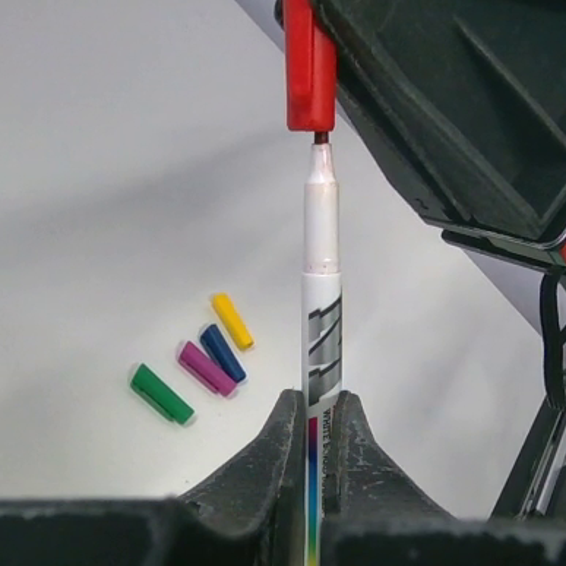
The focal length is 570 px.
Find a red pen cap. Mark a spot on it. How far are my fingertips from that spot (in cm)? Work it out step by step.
Where the fingertips would meet: at (354, 412), depth ≈ 14.9 cm
Red pen cap: at (310, 50), depth ≈ 12.0 cm
Forward = object depth - fingertip depth = 12.0 - 14.9 = -2.9 cm
Right of the fingertips ≈ -0.9 cm
Down from the fingertips ≈ -8.0 cm
Total distance = sqrt(forward^2 + right^2 + down^2) = sqrt((-2.9)^2 + (-0.9)^2 + (-8.0)^2) = 8.6 cm
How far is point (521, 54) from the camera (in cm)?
13.8
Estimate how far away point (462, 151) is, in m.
0.136
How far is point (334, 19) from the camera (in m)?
0.118
